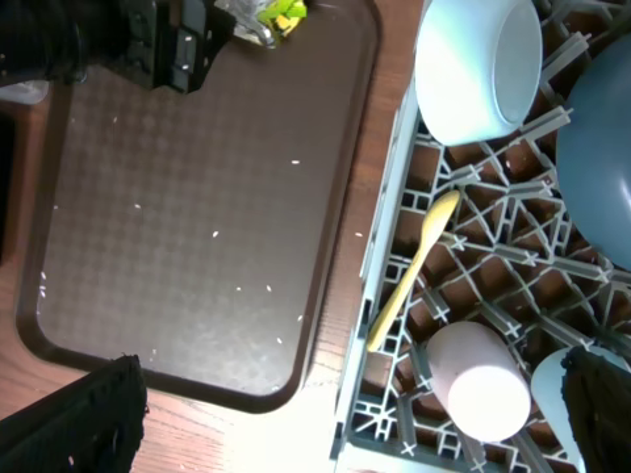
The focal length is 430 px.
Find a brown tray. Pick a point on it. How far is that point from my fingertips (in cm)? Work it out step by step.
Where the fingertips would meet: pixel (344, 391), depth ≈ 9.5 cm
Brown tray: pixel (192, 224), depth ≈ 41.6 cm
Ahead = object depth - fingertip depth = 41.6 - 9.5 = 32.1 cm
Right of the fingertips ≈ -14.9 cm
Down from the fingertips ≈ -4.5 cm
Straight-line distance = sqrt(ahead^2 + right^2 + down^2) = sqrt(32.1^2 + (-14.9)^2 + (-4.5)^2) = 35.7 cm
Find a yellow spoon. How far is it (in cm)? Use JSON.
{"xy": [413, 270], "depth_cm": 37.3}
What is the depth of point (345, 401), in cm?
31.5
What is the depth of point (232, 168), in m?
0.410
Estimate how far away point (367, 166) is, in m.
0.402
